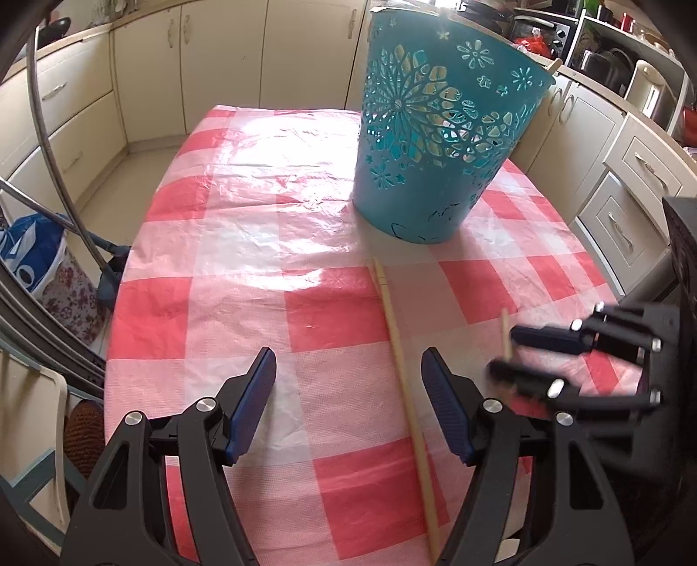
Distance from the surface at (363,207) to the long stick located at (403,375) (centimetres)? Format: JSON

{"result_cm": 13.0}

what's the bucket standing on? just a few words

a red and white checked tablecloth

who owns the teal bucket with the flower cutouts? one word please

unknown

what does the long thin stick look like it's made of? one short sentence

it looks like it's made of wood.

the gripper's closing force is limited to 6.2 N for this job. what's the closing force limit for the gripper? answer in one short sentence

the closing force limit is 6.2 N.

